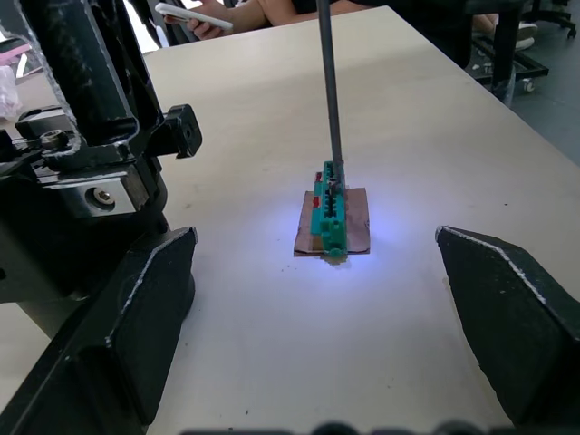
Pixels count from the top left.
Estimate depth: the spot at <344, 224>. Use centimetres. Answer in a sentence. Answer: From the viewpoint of this photo, the spot at <344, 224> is 12.8 centimetres away.
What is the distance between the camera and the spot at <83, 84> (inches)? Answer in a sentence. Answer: The camera sees the spot at <83, 84> at a depth of 2.9 inches.
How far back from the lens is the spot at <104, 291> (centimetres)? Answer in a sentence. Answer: The z-distance from the camera to the spot at <104, 291> is 6.6 centimetres.
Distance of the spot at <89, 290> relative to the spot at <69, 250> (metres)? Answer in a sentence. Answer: In the real scene, the spot at <69, 250> and the spot at <89, 290> are separated by 0.012 metres, point to point.
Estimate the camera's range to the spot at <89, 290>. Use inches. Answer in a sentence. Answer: The distance between the lens and the spot at <89, 290> is 3.4 inches.
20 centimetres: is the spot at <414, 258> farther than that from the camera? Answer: nope
